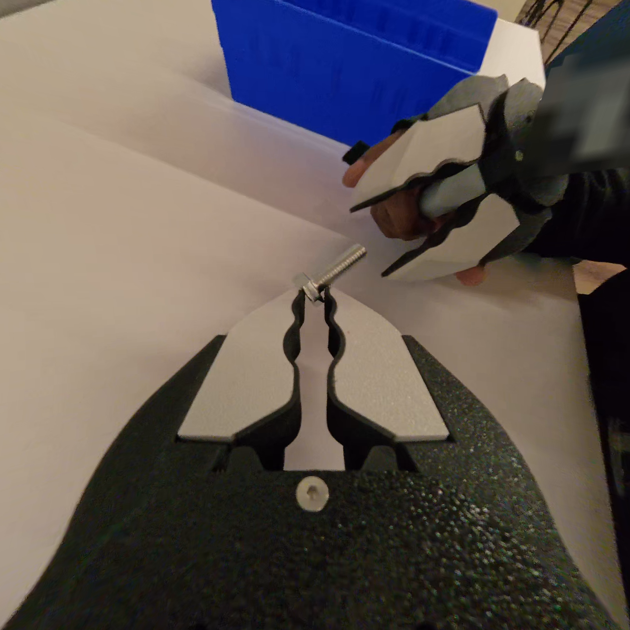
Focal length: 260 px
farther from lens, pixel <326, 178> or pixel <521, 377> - pixel <326, 178>
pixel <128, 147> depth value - 26.7 cm
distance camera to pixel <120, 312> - 19.3 cm
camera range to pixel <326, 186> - 28.8 cm
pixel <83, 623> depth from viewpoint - 3.6 cm
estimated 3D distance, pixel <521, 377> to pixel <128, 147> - 42.7 cm
